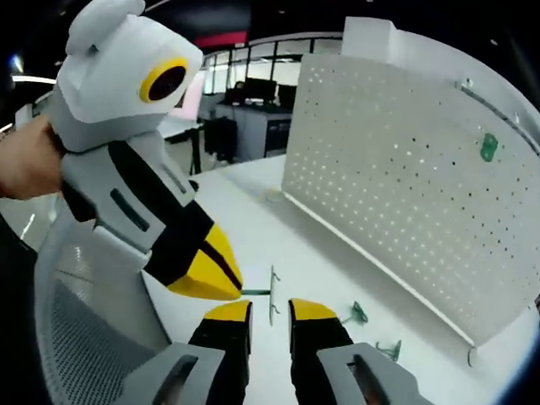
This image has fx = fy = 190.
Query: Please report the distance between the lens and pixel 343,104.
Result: 304 mm
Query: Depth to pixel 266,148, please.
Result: 2384 mm
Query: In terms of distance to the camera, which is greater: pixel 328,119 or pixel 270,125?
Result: pixel 270,125
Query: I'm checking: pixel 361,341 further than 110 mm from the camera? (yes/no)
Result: yes
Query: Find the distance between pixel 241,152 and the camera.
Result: 2618 mm
